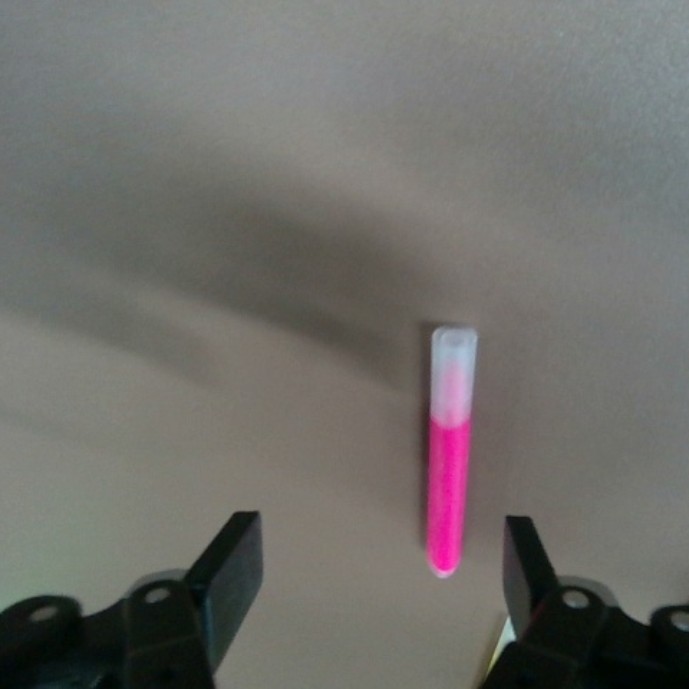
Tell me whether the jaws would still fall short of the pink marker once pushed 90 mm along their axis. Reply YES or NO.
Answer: NO.
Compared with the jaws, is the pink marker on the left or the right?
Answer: Right.
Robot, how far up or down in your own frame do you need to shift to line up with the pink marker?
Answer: 15 mm up.
